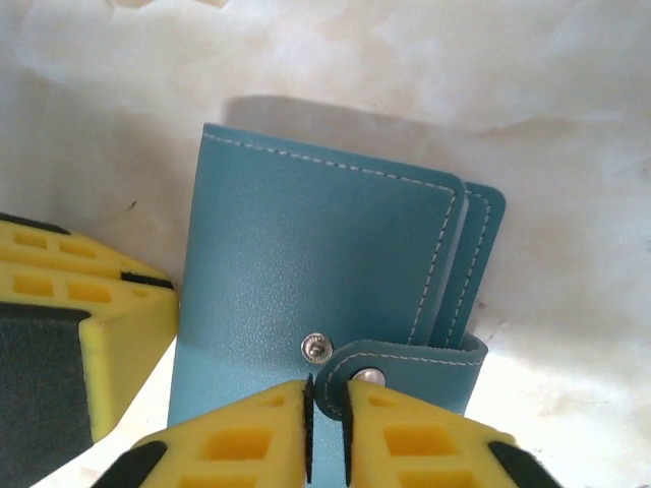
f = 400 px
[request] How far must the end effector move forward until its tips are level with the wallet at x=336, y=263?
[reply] Around 1.8 cm
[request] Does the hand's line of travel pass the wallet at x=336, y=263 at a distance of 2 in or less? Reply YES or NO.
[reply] YES
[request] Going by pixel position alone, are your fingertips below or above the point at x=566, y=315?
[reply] Below
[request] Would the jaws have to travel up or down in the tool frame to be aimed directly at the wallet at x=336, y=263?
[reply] Up
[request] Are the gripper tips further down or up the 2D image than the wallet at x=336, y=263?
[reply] Down
